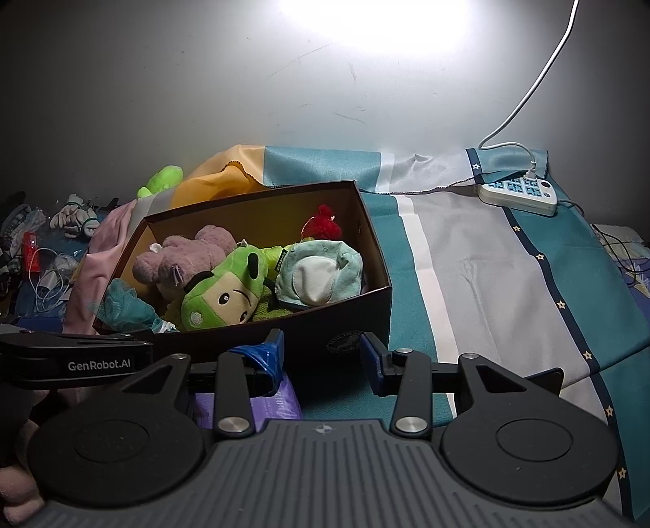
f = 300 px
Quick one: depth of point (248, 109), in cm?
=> 55.5 cm
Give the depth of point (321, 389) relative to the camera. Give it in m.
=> 0.308 m
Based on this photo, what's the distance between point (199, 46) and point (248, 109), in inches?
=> 7.1 in
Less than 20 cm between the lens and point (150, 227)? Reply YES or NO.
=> NO
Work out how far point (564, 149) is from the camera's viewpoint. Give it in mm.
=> 533 mm
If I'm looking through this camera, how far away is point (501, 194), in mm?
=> 495 mm
